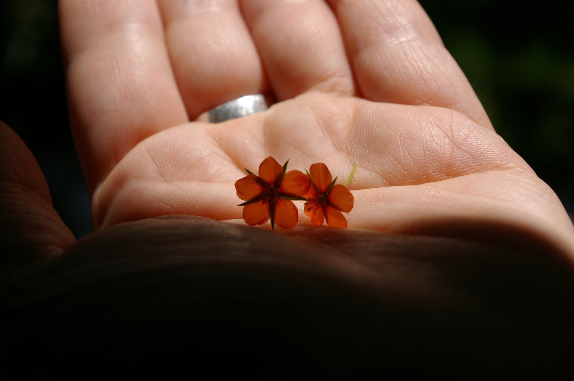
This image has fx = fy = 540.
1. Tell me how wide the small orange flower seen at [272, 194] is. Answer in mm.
15 millimeters
